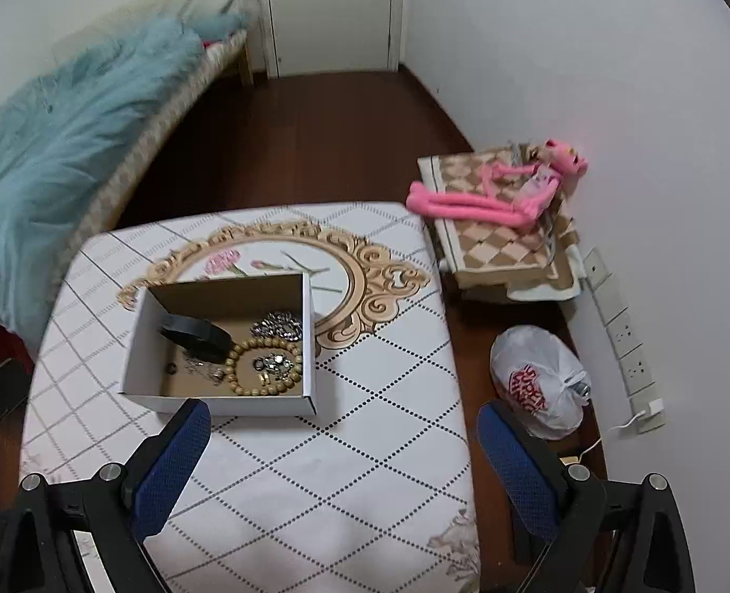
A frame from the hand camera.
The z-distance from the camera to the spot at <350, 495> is 10.0 inches.
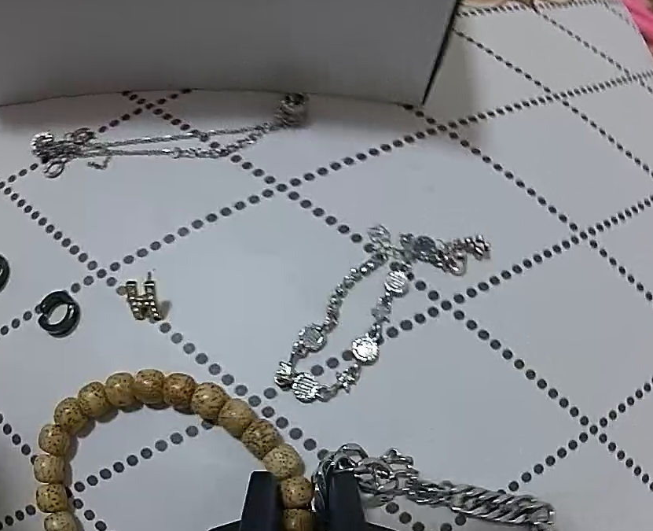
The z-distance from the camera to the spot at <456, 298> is 5.7 inches.
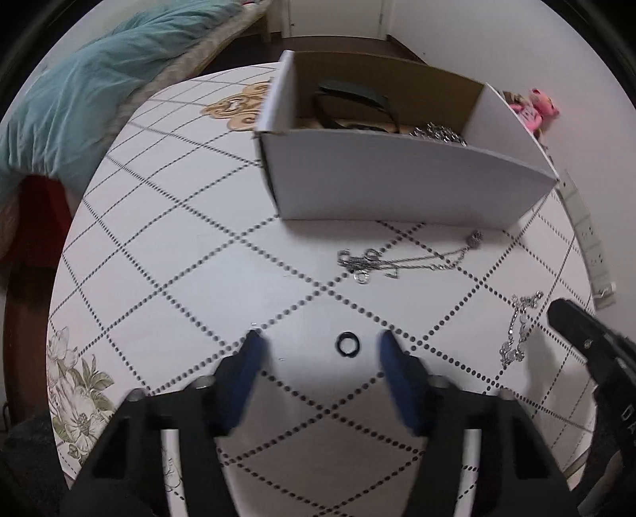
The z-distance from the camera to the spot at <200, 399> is 2.6 inches.
